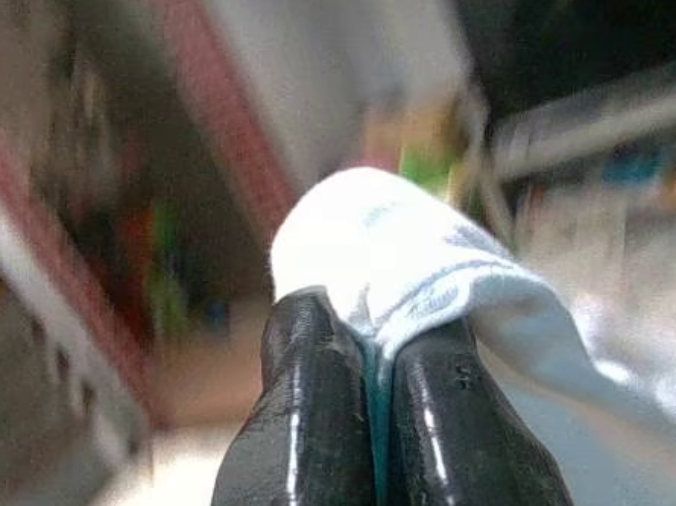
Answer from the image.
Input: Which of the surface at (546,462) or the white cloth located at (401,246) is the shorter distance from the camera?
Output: the surface at (546,462)
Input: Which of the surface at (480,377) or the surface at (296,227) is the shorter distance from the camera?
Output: the surface at (480,377)
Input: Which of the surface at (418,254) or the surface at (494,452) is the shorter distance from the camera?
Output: the surface at (494,452)
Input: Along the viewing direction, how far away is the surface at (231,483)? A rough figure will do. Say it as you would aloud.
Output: six centimetres
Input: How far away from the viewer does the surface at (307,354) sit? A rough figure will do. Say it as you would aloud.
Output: seven centimetres
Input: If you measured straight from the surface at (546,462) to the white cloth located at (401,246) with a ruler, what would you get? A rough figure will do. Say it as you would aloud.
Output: four centimetres
